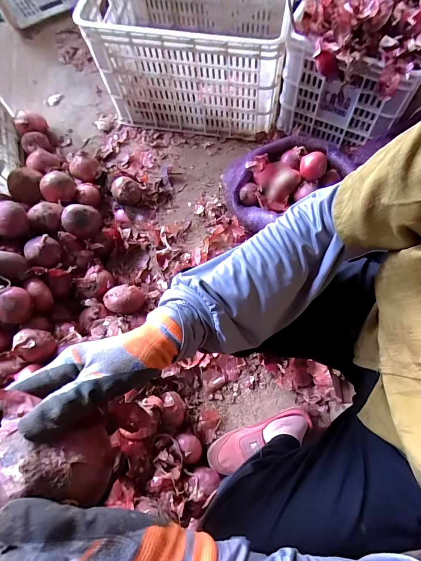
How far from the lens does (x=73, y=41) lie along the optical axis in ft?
4.291

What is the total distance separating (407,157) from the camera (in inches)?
8.98

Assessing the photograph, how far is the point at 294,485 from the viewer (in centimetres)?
31.6

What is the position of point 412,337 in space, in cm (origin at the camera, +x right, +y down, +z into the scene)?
(21.1, 6.1, 28.8)

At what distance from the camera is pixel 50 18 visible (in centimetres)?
134.8

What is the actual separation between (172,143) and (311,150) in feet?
1.557

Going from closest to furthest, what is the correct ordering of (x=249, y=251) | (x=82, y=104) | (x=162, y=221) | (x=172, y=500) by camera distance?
(x=249, y=251), (x=172, y=500), (x=162, y=221), (x=82, y=104)

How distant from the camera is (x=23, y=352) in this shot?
643 millimetres

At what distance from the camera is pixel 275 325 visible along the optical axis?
33.8 centimetres

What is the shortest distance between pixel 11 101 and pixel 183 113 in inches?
24.76

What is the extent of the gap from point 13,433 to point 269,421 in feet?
1.747

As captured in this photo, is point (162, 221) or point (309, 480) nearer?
point (309, 480)

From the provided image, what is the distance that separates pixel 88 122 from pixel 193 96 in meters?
0.414

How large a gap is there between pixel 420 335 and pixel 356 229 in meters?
0.126

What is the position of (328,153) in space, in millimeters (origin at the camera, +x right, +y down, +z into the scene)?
(324, -336, 809)

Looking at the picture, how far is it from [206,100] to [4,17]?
1.085 m

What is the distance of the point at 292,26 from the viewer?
0.750 metres

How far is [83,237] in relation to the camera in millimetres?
850

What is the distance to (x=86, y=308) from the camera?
30.73 inches

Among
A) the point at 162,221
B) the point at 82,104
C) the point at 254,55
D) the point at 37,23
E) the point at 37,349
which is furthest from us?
the point at 37,23

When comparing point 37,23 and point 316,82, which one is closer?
point 316,82

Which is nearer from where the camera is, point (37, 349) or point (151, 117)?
point (37, 349)

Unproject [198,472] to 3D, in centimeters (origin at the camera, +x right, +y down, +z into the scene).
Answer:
(-2.0, 41.6, 62.0)
